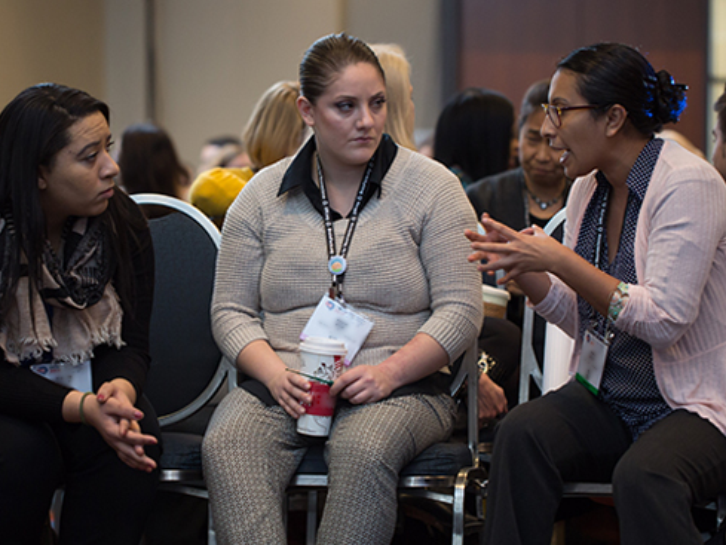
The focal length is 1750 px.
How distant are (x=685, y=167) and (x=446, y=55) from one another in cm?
1316

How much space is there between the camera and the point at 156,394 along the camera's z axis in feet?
15.3

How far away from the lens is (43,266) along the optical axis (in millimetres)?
3769

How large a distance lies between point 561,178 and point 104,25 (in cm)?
1119

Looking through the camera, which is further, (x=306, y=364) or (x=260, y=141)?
(x=260, y=141)

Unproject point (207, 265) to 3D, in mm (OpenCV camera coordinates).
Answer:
(-423, -20, 4731)

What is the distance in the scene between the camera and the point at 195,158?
1685cm

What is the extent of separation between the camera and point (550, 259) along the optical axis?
11.3 ft

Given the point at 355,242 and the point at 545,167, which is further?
the point at 545,167

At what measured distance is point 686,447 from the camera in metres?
3.41

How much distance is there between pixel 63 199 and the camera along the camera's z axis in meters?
3.84

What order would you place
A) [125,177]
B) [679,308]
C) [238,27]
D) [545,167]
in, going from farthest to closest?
[238,27], [125,177], [545,167], [679,308]

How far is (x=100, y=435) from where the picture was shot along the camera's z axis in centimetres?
384

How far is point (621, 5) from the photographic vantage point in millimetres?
16438

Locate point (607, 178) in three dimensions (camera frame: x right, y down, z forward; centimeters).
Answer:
(56, -21, 398)

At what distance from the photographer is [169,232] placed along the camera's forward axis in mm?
4792

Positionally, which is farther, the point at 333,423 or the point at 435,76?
the point at 435,76

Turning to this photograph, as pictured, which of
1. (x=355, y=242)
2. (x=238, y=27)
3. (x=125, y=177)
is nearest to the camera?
(x=355, y=242)

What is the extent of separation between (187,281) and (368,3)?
11.9m

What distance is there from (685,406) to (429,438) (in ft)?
2.08

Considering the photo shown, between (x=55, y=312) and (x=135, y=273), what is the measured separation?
30 centimetres

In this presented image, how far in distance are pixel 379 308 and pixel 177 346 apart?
751 millimetres

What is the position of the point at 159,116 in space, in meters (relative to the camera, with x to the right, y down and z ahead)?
(-1.96, -1.50, 16.80)
